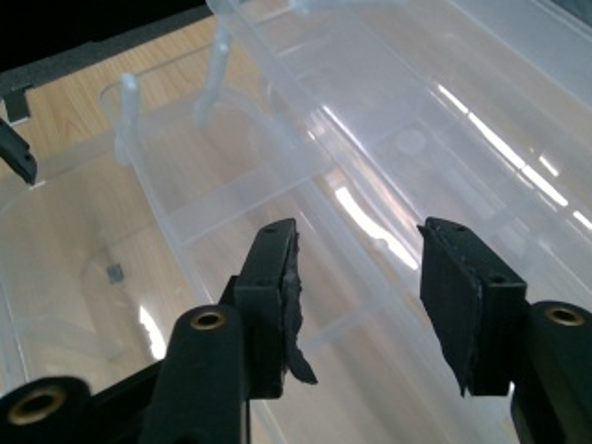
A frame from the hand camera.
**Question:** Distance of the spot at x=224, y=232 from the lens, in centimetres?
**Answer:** The depth is 35.3 centimetres.

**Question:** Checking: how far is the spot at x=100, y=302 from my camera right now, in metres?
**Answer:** The spot at x=100, y=302 sits about 0.334 metres away.

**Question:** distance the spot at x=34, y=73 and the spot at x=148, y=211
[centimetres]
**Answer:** Best guess: 117.2 centimetres.

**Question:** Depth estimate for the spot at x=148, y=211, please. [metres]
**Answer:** It's 0.371 metres away.

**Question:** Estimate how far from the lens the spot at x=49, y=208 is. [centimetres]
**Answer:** Roughly 38.5 centimetres from the viewpoint.

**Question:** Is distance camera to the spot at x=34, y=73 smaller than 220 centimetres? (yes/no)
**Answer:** yes

